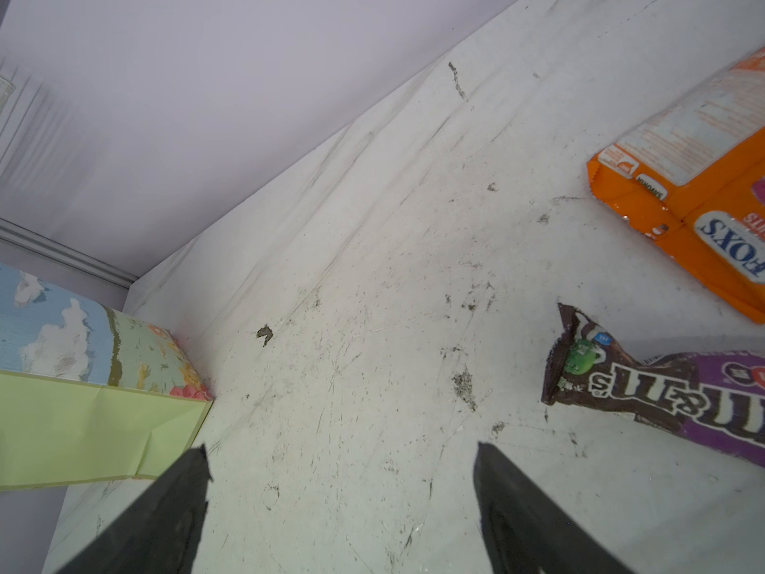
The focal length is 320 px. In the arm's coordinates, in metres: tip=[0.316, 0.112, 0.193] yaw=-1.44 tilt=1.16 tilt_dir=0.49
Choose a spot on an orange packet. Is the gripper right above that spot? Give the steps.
Orange packet: pixel (700, 176)
Where the gripper would land: (503, 478)
Gap right in the picture ~ 0.154 m
Gap up in the picture ~ 0.137 m
Picture right, in the arm's axes = (cos(yaw), sin(yaw)) = (cos(-1.44), sin(-1.44)) = (0.130, -0.991)
Picture up, in the arm's axes = (-sin(yaw), cos(yaw)) = (0.991, 0.130)
Move = gap right * picture right + gap up * picture up = 0.154 * (0.130, -0.991) + 0.137 * (0.991, 0.130) = (0.156, -0.135) m
Target = tip + move = (0.316, 0.112) + (0.156, -0.135) = (0.472, -0.023) m
Length of the move = sqrt(0.156**2 + (-0.135)**2) = 0.206 m
Lined up (within 0.02 m)? 0.206 >= 0.02, so no
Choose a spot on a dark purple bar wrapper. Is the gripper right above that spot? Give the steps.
Dark purple bar wrapper: pixel (715, 395)
Where the gripper would land: (503, 478)
Gap right in the picture ~ 0.111 m
Gap up in the picture ~ 0.028 m
Picture right, in the arm's axes = (cos(yaw), sin(yaw)) = (cos(-1.44), sin(-1.44)) = (0.130, -0.991)
Picture up, in the arm's axes = (-sin(yaw), cos(yaw)) = (0.991, 0.130)
Move = gap right * picture right + gap up * picture up = 0.111 * (0.130, -0.991) + 0.028 * (0.991, 0.130) = (0.042, -0.106) m
Target = tip + move = (0.316, 0.112) + (0.042, -0.106) = (0.358, 0.006) m
Length of the move = sqrt(0.042**2 + (-0.106)**2) = 0.114 m
Lined up (within 0.02 m)? 0.114 >= 0.02, so no
